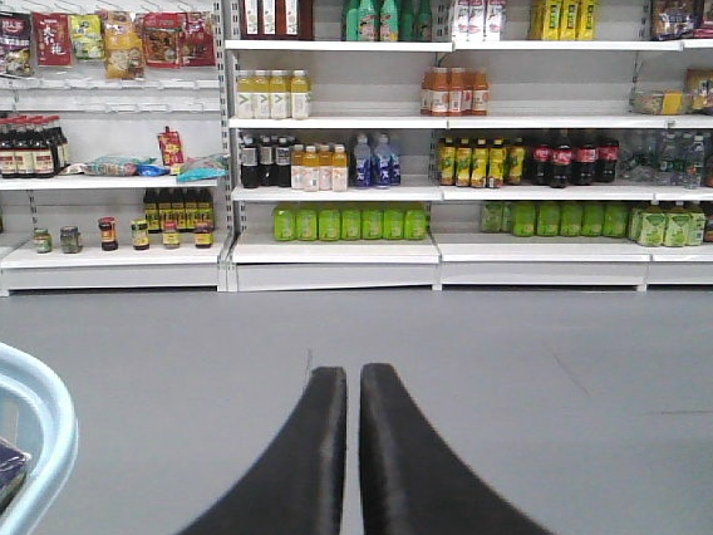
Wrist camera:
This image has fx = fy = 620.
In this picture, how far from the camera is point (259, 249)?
Point (259, 249) sits about 268 cm away.
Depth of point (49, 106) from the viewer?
268 cm from the camera.
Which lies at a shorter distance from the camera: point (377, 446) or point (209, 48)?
Point (377, 446) is in front.
